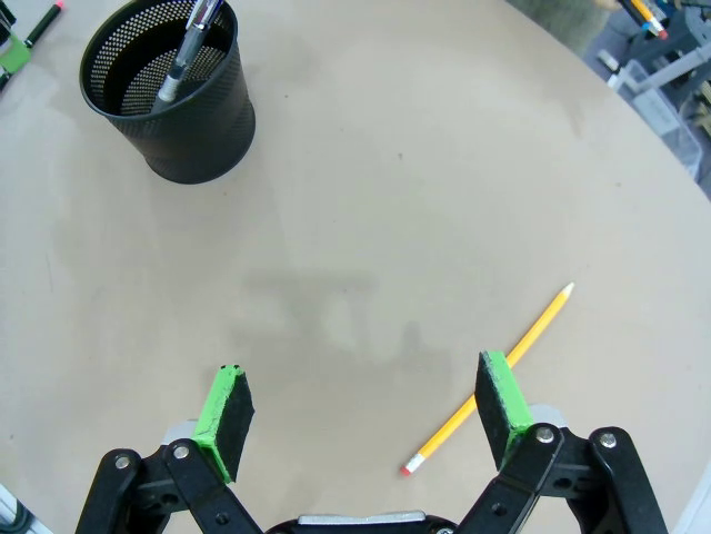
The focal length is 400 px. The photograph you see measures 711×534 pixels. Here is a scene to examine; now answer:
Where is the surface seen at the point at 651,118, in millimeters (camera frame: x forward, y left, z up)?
(1250, -1210, 641)

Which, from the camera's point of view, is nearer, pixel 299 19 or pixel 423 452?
pixel 423 452

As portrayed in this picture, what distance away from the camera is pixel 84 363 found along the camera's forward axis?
22.1 centimetres

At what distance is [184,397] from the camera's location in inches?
9.04

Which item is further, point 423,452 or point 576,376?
point 576,376

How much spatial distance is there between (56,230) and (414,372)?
0.26 metres

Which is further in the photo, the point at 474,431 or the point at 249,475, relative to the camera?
the point at 474,431

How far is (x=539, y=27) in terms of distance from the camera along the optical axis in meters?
0.29

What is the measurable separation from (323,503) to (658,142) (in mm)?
426

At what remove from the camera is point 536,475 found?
0.240 feet

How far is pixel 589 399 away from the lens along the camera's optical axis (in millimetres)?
267

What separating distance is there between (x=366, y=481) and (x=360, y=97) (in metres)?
0.26

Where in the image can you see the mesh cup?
[206, 138]

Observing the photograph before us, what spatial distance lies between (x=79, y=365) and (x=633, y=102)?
6.084ft

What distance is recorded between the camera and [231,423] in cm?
11.2

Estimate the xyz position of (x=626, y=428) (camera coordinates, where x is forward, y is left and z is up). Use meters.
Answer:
(0.271, -0.228, -0.130)

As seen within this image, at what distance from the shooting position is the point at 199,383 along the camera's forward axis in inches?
9.12

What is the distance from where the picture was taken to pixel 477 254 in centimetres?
26.3
